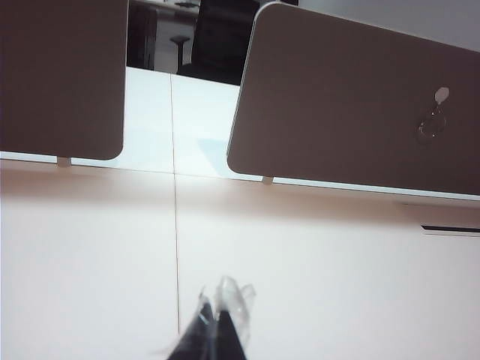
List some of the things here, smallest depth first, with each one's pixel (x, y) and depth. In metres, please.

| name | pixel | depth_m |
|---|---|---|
| brown desk divider panel | [62, 62] | 0.525 |
| brown desk divider panel | [322, 97] | 0.640 |
| black office chair | [223, 31] | 2.700 |
| black office chair | [142, 19] | 3.318 |

